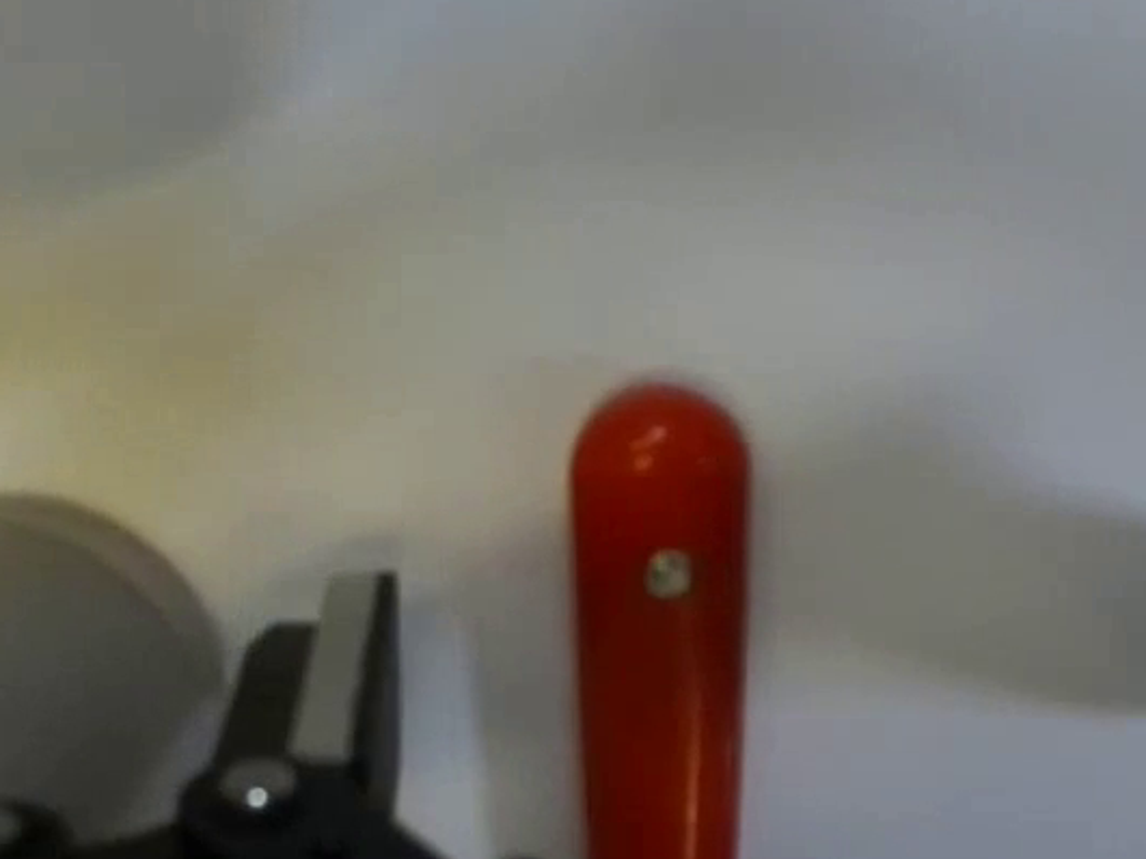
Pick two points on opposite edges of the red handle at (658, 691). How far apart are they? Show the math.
Real size ~ 1.7 cm
Opposite edges: (577, 691), (743, 691)
Apparent size = 743 - 577 = 166 px
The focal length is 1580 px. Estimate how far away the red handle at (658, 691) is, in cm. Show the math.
Depth = focal length * real size / apparent size = 1580 * 1.7 / 166 = 16.2 cm
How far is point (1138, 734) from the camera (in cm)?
17.2
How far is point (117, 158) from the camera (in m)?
0.162
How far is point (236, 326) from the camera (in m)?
0.166
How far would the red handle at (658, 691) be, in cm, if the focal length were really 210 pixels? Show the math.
Depth = focal length * real size / apparent size = 210 * 1.7 / 166 = 2.2 cm
